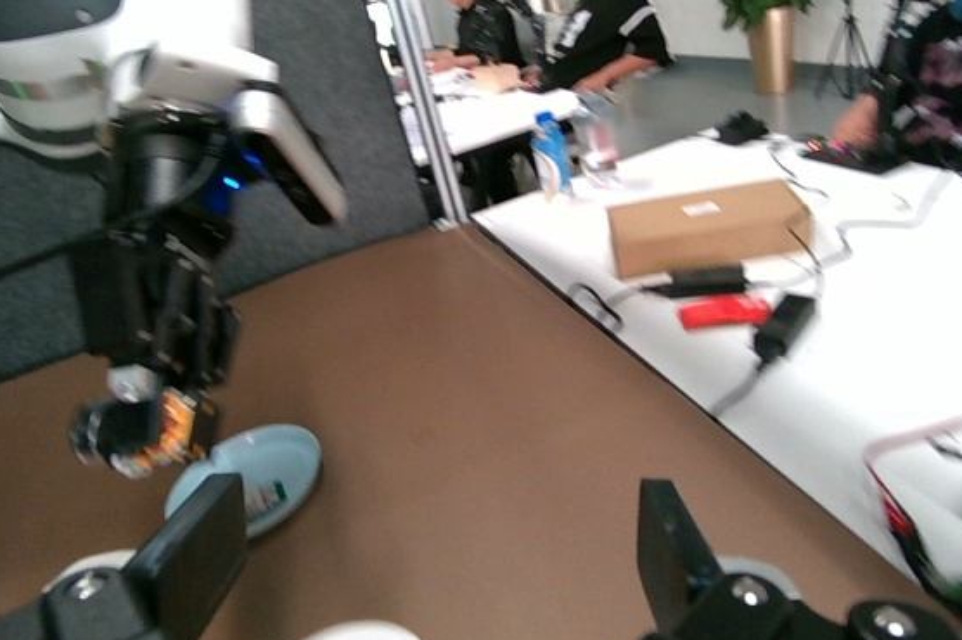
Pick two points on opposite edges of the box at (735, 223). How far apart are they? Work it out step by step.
Physical span ≈ 29.3 cm
Opposite edges: (613, 244), (809, 211)
Span in the image = √((809 - 613)² + (244 - 211)²) = 199 px
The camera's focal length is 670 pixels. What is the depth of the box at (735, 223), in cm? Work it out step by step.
Distance = focal length · physical span / span in the image = 670 · 29.3 / 199 = 98.6 cm
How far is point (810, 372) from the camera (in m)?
0.76
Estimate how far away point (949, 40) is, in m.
1.22
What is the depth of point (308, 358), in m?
1.06
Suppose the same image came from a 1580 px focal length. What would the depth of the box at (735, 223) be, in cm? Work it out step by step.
Distance = focal length · physical span / span in the image = 1580 · 29.3 / 199 = 232.6 cm
